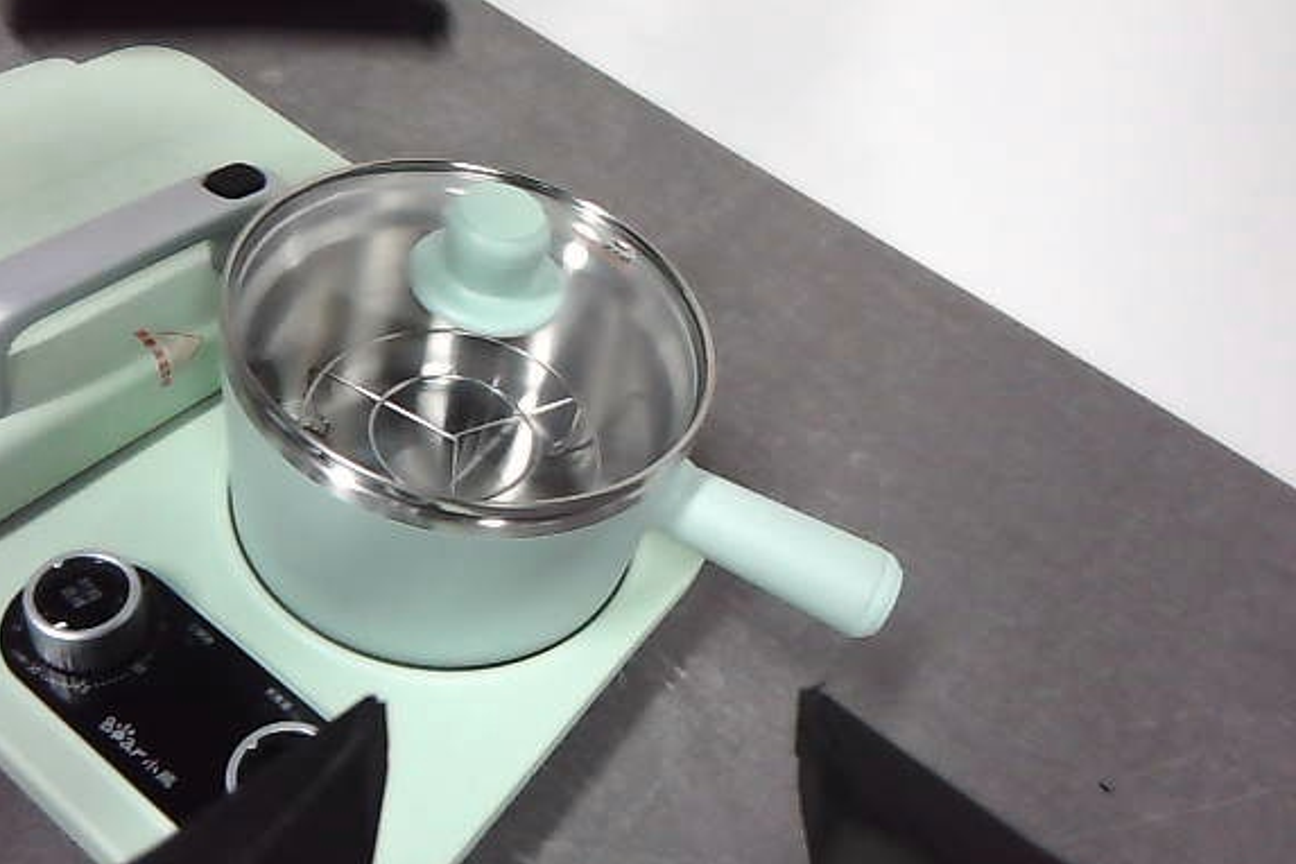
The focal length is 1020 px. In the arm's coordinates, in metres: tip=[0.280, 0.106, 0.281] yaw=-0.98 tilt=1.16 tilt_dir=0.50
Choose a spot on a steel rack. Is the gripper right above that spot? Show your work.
Steel rack: at (448, 428)
Where the gripper would land: below the picture
Offset right in the picture ≈ -0.021 m
Offset up in the picture ≈ 0.214 m
Picture right, in the arm's axes = (cos(yaw), sin(yaw)) = (cos(-0.98), sin(-0.98)) = (0.557, -0.830)
Picture up, in the arm's axes = (-sin(yaw), cos(yaw)) = (0.830, 0.557)
Move = offset right · picture right + offset up · picture up = -0.021 · (0.557, -0.830) + 0.214 · (0.830, 0.557) = (0.166, 0.137) m
Target = tip + move = (0.280, 0.106) + (0.166, 0.137) = (0.446, 0.243) m
Length of the move = √(0.166² + 0.137²) = 0.215 m
Lined up (within 0.02 m)? 0.215 ≥ 0.02, so no
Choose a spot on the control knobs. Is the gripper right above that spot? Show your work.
Control knobs: at (82, 605)
Where the gripper would land: below the picture
Offset right in the picture ≈ -0.121 m
Offset up in the picture ≈ 0.123 m
Picture right, in the arm's axes = (cos(yaw), sin(yaw)) = (cos(-0.98), sin(-0.98)) = (0.557, -0.830)
Picture up, in the arm's axes = (-sin(yaw), cos(yaw)) = (0.830, 0.557)
Move = offset right · picture right + offset up · picture up = -0.121 · (0.557, -0.830) + 0.123 · (0.830, 0.557) = (0.035, 0.169) m
Target = tip + move = (0.280, 0.106) + (0.035, 0.169) = (0.315, 0.275) m
Length of the move = √(0.035² + 0.169²) = 0.173 m
Lined up (within 0.02 m)? 0.173 ≥ 0.02, so no
